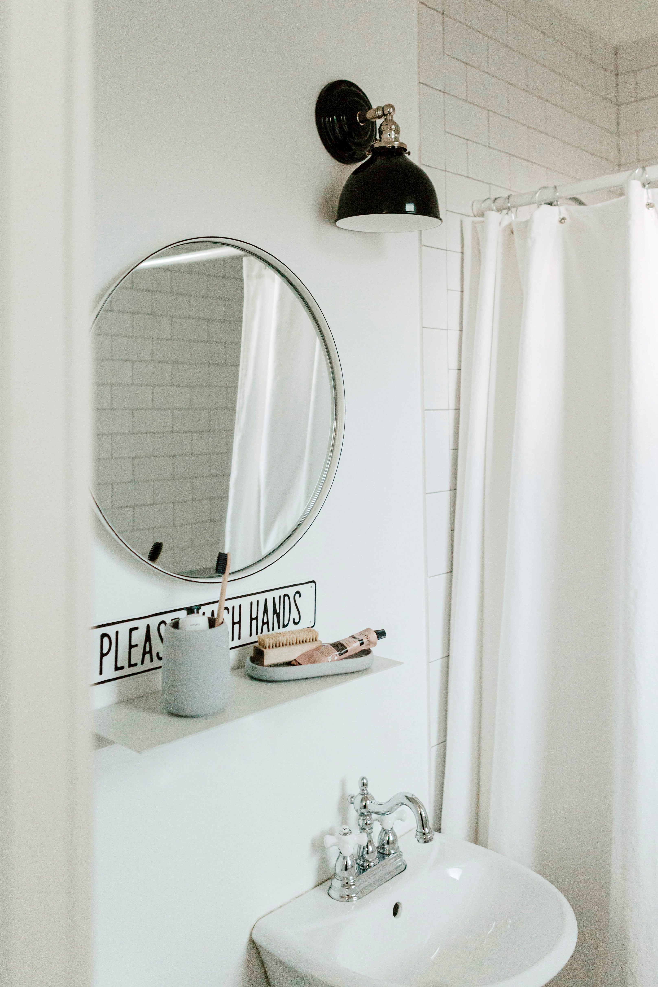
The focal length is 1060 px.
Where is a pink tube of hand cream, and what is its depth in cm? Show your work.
Pixel: (340, 647)
Endpoints: (291, 663), (385, 633)
Size in pixels = √((385 − 291)² + (663 − 633)²) = 99 px
Actual size ≈ 15.0 cm
Depth = focal length × actual size ÷ size in pixels = 1060 × 15.0 ÷ 99 = 160.6 cm
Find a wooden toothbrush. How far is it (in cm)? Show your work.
Pixel: (225, 579)
Endpoints: (218, 626), (224, 552)
Size in pixels = √((224 − 218)² + (626 − 552)²) = 74 px
Actual size ≈ 10.6 cm
Depth = focal length × actual size ÷ size in pixels = 1060 × 10.6 ÷ 74 = 151.8 cm
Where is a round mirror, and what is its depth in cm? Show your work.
Pixel: (213, 407)
Endpoints: (210, 578), (216, 241)
Size in pixels = √((216 − 210)² + (578 − 241)²) = 337 px
Actual size ≈ 48.9 cm
Depth = focal length × actual size ÷ size in pixels = 1060 × 48.9 ÷ 337 = 153.8 cm
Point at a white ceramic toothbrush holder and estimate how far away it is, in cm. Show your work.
Pixel: (195, 670)
Endpoints: (193, 715), (196, 631)
Size in pixels = √((196 − 193)² + (715 − 631)²) = 84 px
Actual size ≈ 11.2 cm
Depth = focal length × actual size ÷ size in pixels = 1060 × 11.2 ÷ 84 = 141.3 cm
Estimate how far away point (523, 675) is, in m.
1.87
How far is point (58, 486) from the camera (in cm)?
71.9
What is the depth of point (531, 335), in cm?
184.2
